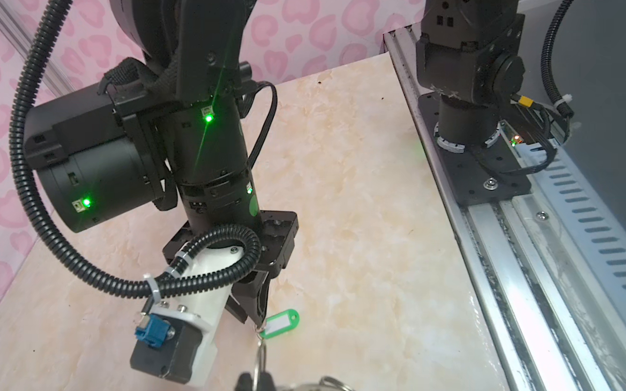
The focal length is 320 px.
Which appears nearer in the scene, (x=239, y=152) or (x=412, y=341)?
(x=239, y=152)

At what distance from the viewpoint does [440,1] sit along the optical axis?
1.046ft

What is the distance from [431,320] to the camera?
12.89 inches

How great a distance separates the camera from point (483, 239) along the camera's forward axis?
372 millimetres

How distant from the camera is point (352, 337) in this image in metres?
0.327

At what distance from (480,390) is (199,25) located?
32.8cm

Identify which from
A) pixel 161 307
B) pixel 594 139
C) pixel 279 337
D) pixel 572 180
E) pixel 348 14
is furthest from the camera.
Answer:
pixel 348 14

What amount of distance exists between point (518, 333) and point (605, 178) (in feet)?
0.622

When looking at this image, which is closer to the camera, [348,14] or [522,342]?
[522,342]

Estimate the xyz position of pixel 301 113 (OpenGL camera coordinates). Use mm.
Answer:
(-27, 137, -582)

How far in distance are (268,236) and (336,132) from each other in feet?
1.041

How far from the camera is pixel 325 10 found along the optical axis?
64.9 centimetres

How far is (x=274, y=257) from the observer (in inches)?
8.90

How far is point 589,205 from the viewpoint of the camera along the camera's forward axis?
0.373 metres

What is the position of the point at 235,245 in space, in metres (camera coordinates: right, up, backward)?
(-0.058, -0.034, -0.223)

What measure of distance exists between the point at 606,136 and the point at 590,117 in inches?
1.24

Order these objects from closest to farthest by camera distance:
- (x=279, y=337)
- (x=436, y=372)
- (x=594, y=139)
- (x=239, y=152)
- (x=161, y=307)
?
(x=161, y=307) < (x=239, y=152) < (x=436, y=372) < (x=279, y=337) < (x=594, y=139)

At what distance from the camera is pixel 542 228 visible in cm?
36.5

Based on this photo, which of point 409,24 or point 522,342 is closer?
point 522,342

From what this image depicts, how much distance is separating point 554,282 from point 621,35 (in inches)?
14.80

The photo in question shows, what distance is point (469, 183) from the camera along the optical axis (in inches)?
16.02

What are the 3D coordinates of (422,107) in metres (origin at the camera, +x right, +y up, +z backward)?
(0.152, 0.120, -0.513)

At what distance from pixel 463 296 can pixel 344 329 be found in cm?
11.7
